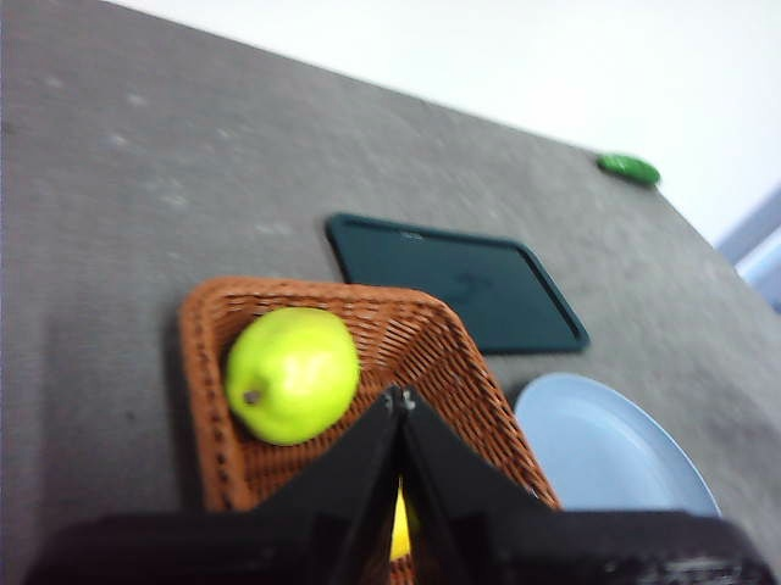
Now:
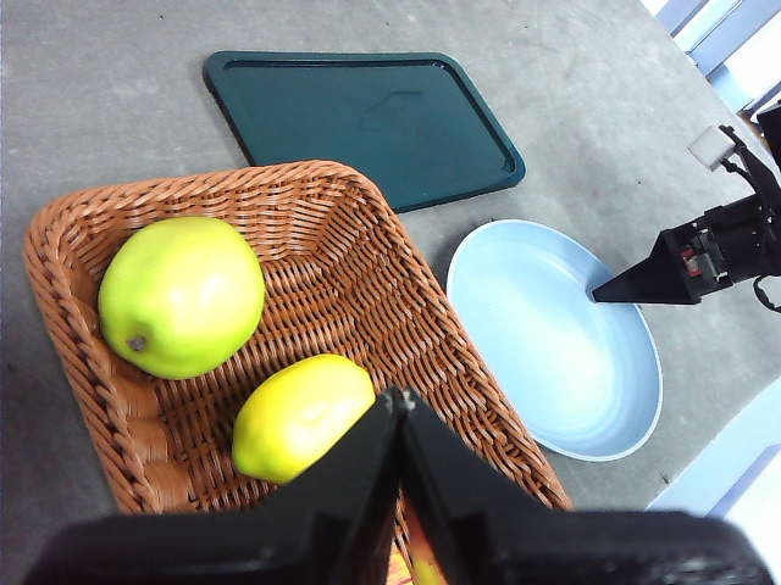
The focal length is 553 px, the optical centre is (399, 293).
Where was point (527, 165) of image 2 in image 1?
[592, 339]
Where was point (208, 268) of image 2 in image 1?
[320, 344]
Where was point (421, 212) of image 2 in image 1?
[490, 358]
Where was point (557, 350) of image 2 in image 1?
hidden
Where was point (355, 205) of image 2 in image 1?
[439, 331]
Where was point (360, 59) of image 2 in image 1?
[449, 234]
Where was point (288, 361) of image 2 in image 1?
hidden
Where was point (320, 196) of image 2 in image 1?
[409, 319]
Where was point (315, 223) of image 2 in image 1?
[401, 343]
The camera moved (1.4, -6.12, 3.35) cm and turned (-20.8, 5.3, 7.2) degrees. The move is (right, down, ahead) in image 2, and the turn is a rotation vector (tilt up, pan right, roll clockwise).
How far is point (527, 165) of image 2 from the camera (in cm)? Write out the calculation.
Match in image 1: (592, 339)
Lens distortion: small
With the camera's turn undone = (592, 339) rotated by (20.8, -5.3, -7.2) degrees = (534, 114)
Shift in y = 114 - 165 = -51 px
Pixels from centre = 114 - 293 = -179 px
Depth = (focal length * move down - pixels from centre * move ahead) / shift = (553 * (-6.12) - (-179) * 3.35) / (-51) = (-3384.36 - (-599.65)) / (-51) = -2784.71 / (-51) = 54.6 cm
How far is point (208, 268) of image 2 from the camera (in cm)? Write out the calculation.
Match in image 1: (320, 344)
Lens distortion: small
With the camera's turn undone = (320, 344) rotated by (20.8, -5.3, -7.2) degrees = (258, 152)
Shift in y = 152 - 268 = -116 px
Pixels from centre = 152 - 293 = -141 px
Depth = (focal length * move down - pixels from centre * move ahead) / shift = (553 * (-6.12) - (-141) * 3.35) / (-116) = (-3384.36 - (-472.35)) / (-116) = -2912.01 / (-116) = 25.1 cm
